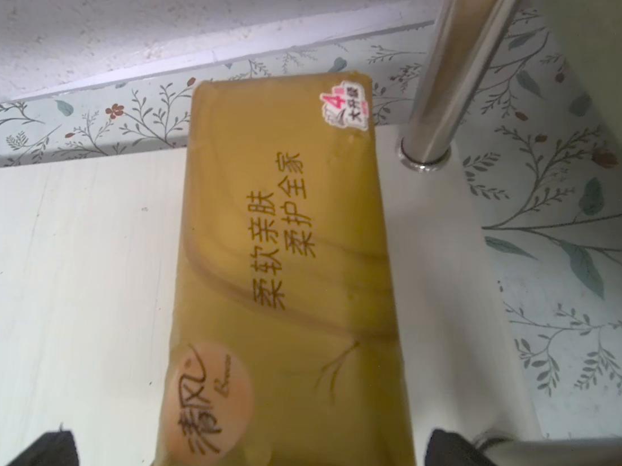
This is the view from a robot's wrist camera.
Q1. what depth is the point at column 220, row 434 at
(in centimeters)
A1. 10.4 cm.

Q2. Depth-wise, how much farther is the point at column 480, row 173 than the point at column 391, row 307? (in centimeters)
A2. 18.7 cm.

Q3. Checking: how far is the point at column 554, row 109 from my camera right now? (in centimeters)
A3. 34.4 cm.

